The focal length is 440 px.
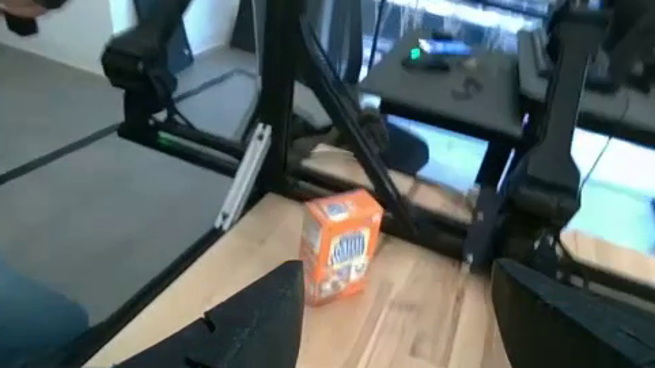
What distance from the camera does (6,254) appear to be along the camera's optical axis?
163.5 cm

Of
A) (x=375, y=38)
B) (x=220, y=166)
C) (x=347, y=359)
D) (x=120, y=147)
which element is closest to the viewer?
(x=347, y=359)

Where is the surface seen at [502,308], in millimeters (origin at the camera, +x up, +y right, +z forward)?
(-28, 39, 95)

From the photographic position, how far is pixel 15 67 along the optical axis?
2.994 metres

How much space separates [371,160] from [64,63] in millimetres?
3217

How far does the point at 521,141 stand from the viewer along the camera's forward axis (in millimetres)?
856

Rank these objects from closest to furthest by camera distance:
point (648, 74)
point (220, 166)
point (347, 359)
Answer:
point (648, 74)
point (347, 359)
point (220, 166)

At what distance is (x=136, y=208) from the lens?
1.935 m

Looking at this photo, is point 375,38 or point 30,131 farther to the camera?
point 375,38

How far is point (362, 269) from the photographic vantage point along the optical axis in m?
0.507

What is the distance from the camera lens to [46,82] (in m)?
2.863

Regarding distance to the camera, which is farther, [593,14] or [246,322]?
[593,14]

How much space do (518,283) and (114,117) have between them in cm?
282.5

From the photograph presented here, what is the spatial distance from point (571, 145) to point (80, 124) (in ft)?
8.415

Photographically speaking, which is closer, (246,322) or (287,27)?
(246,322)

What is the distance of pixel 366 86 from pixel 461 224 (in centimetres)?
43.2

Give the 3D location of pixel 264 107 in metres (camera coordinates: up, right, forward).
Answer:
(0.103, -0.084, 0.613)

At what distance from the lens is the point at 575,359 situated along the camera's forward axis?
67 millimetres

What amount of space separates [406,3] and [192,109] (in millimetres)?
1751

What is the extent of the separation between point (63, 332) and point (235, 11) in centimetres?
332.5

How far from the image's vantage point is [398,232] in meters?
0.624

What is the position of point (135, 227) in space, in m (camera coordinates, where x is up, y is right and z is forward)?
(-0.177, -0.770, 1.833)

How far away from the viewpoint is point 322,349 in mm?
456
